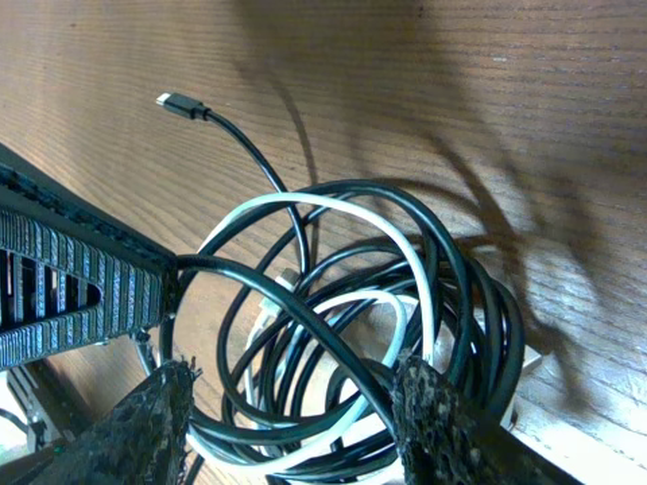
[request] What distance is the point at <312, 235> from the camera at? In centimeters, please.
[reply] 21.3 centimeters
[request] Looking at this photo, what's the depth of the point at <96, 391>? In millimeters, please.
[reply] 379 millimeters
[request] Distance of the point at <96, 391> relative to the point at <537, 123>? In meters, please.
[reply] 0.399 meters
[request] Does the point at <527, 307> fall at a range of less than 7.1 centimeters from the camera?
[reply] No
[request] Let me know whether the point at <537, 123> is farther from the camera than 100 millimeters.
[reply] Yes
